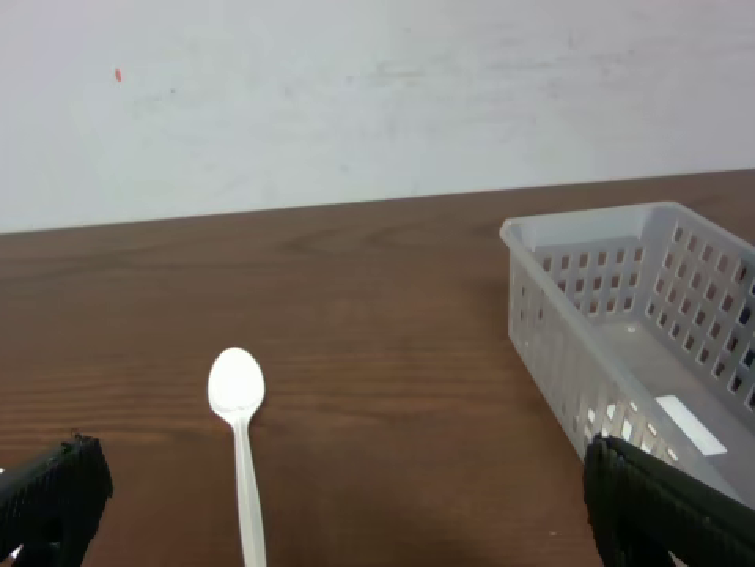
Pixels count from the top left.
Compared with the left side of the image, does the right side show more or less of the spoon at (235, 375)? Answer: Less.
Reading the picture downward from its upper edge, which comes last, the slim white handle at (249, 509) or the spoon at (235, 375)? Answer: The slim white handle.
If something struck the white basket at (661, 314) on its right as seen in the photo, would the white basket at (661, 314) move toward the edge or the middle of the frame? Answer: The middle.
